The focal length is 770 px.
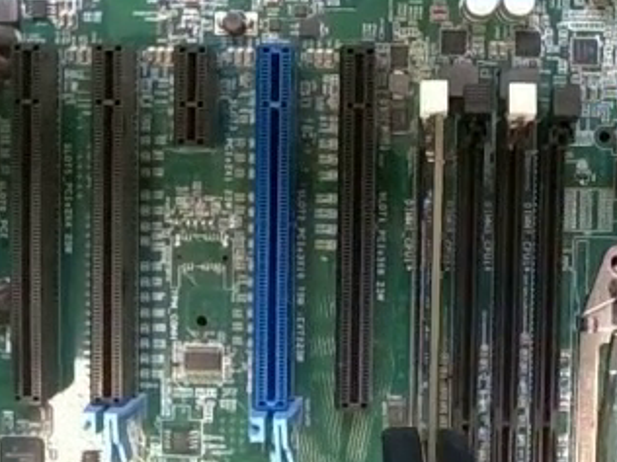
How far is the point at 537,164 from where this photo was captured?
7.42 inches

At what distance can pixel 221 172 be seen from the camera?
0.199m

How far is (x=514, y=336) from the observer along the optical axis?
7.56 inches

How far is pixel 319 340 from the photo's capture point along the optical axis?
0.200m

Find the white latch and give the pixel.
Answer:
[432, 100]

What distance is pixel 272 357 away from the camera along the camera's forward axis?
194 millimetres

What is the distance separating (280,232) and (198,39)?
5.5 centimetres

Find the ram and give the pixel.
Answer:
(432,324)

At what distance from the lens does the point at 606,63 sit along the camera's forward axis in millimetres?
189

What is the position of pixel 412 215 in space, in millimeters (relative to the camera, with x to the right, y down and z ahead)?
(27, -4, 195)

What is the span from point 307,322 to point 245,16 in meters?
0.080

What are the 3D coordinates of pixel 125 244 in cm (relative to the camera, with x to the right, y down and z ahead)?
(-4.5, 0.3, 19.7)

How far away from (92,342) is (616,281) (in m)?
0.132

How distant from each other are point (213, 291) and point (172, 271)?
1.2cm

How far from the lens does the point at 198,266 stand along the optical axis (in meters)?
0.201

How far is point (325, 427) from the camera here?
0.200m
